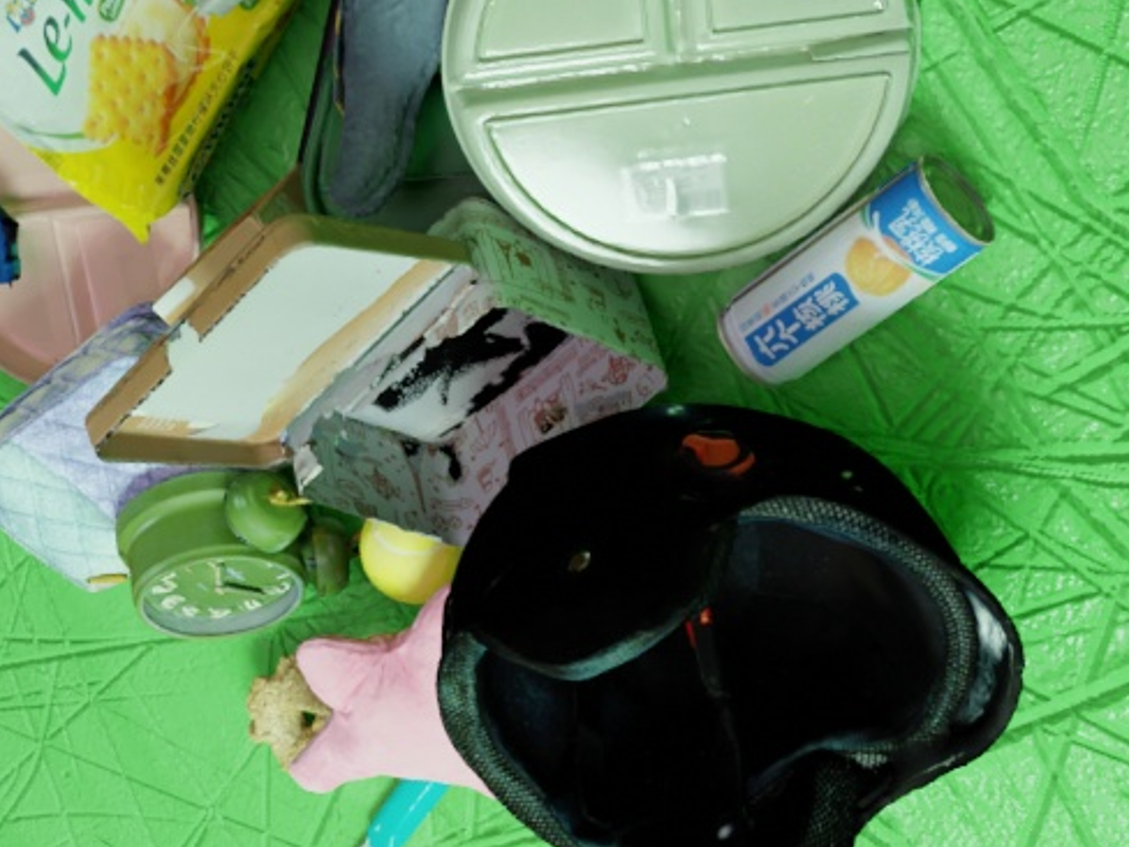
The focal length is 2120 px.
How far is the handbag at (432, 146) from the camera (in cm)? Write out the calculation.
Endpoints: (299, 195), (487, 195)
Physical size ≈ 10.2 cm
Size in the image = 487 - 299 = 188 px
Distance = focal length · physical size / size in the image = 2120 · 10.2 / 188 = 115.0 cm
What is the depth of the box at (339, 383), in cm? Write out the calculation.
Endpoints: (180, 281), (658, 395)
Physical size ≈ 24.9 cm
Size in the image = √((658 - 180)² + (395 - 281)²) = 491 px
Distance = focal length · physical size / size in the image = 2120 · 24.9 / 491 = 107.5 cm
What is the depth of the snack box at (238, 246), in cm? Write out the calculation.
Endpoints: (158, 308), (306, 197)
Physical size ≈ 10.5 cm
Size in the image = √((306 - 158)² + (308 - 197)²) = 185 px
Distance = focal length · physical size / size in the image = 2120 · 10.5 / 185 = 120.3 cm
